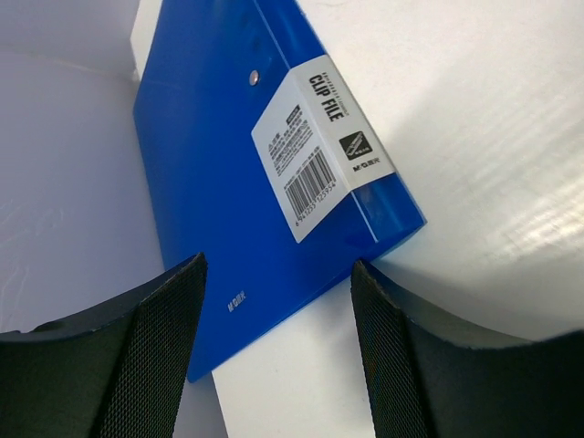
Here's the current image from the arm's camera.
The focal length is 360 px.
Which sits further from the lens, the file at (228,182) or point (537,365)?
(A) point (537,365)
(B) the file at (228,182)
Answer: B
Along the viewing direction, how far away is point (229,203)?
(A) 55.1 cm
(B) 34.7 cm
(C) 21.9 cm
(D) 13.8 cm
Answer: C
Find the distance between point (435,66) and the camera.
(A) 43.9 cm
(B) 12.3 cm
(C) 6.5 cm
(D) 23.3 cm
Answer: B
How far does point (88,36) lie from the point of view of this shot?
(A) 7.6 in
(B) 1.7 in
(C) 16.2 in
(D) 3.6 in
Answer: C
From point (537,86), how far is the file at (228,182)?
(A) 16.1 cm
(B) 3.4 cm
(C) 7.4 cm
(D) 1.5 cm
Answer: A
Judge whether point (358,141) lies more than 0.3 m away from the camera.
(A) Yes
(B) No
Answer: B
